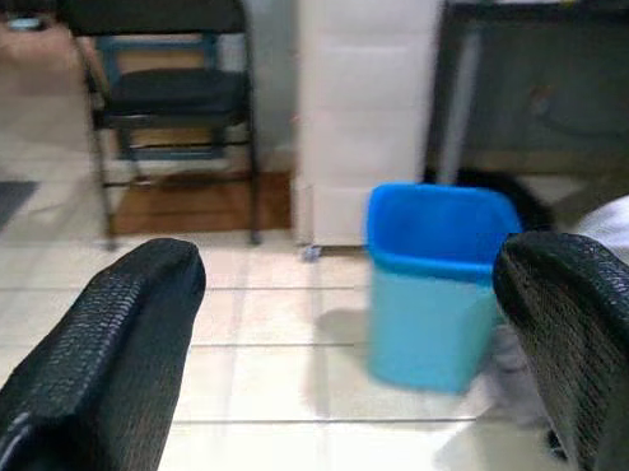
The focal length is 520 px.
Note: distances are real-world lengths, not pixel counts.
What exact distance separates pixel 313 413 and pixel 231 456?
0.16 meters

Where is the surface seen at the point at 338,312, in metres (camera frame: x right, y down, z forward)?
(0.053, 0.171, 1.171)

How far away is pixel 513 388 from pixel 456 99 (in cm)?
61.6

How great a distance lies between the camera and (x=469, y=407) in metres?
0.96

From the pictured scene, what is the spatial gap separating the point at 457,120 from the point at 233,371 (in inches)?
28.70

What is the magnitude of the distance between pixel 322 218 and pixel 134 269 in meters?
1.21

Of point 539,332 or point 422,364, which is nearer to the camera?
point 539,332

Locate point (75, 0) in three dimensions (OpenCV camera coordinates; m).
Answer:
(-0.494, -0.487, 1.050)

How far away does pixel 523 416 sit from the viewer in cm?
93.8

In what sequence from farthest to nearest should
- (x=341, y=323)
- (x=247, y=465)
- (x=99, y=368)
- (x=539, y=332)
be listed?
(x=341, y=323) → (x=247, y=465) → (x=539, y=332) → (x=99, y=368)

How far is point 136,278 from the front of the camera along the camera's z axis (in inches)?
3.00

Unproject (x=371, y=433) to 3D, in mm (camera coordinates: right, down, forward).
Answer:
(99, 345, 923)

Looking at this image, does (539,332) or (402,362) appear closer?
(539,332)

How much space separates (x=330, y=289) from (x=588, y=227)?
0.63 metres

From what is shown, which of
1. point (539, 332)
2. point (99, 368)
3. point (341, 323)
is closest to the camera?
point (99, 368)

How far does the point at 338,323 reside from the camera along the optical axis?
1.14 m

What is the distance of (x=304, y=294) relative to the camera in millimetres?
1221

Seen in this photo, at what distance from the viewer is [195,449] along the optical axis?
90.0cm

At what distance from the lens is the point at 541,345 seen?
0.280 feet

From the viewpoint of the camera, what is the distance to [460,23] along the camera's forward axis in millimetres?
1039

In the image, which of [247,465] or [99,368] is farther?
[247,465]

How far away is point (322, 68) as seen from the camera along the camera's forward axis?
3.575ft

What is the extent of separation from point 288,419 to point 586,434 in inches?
36.56
